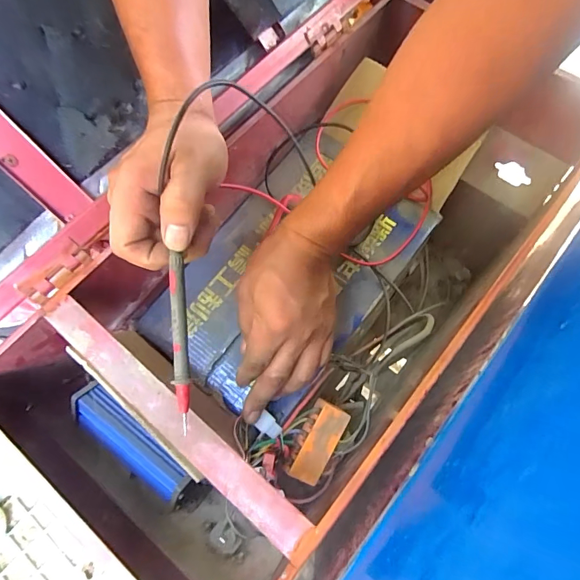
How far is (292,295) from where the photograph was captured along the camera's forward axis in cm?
32.6

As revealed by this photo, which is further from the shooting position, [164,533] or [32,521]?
[32,521]

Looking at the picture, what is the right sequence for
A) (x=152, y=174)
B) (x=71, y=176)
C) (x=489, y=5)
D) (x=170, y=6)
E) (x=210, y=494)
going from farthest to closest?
(x=210, y=494)
(x=71, y=176)
(x=170, y=6)
(x=152, y=174)
(x=489, y=5)

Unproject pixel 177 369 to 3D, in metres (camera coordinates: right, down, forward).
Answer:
(-0.074, 0.053, 0.269)

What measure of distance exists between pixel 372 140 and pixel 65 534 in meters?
0.826

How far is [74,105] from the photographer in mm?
332

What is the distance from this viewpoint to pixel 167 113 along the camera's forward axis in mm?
298

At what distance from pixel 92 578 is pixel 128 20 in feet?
2.751

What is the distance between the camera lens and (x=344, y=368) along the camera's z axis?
16.18 inches

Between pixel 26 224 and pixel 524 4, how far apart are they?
362mm

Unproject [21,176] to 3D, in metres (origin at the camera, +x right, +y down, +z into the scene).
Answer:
(-0.207, -0.087, 0.320)

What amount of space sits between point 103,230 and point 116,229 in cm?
7.2

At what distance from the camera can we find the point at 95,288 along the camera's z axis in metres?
0.376

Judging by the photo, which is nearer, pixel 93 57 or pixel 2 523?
pixel 93 57

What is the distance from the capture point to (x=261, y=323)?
32.4cm

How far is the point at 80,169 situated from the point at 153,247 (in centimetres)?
11.6

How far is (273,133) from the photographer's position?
45.0 centimetres

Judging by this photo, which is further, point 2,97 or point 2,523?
point 2,523

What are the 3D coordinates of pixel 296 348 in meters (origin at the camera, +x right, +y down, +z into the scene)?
(0.006, 0.050, 0.340)

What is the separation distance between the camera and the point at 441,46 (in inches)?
9.90

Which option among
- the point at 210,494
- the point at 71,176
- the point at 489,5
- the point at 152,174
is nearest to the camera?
the point at 489,5

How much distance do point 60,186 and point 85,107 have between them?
66 millimetres

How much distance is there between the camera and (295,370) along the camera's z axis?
0.357 metres
